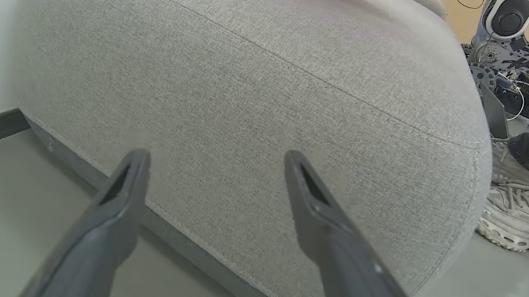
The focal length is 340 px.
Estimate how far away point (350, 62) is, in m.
0.285
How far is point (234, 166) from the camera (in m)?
0.308
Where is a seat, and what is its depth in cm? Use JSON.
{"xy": [254, 64], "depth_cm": 28.6}
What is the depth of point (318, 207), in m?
0.089
